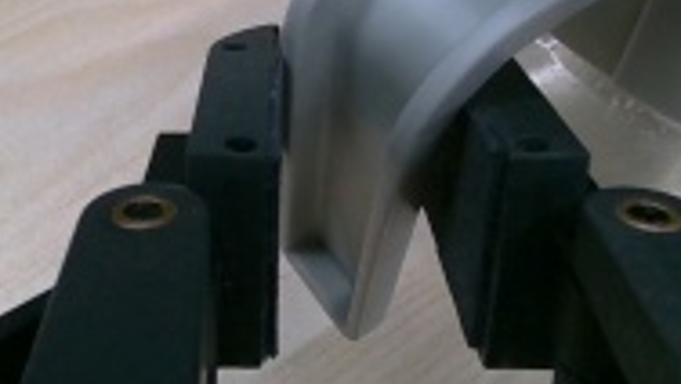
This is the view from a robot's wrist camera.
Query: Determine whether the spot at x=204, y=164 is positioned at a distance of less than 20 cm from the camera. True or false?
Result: True.
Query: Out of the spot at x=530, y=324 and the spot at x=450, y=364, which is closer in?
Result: The spot at x=530, y=324.
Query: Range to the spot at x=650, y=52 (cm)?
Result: 8.2 cm.
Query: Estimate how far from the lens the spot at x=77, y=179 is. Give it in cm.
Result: 16.9 cm.
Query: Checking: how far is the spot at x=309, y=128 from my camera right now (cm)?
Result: 10.2 cm.
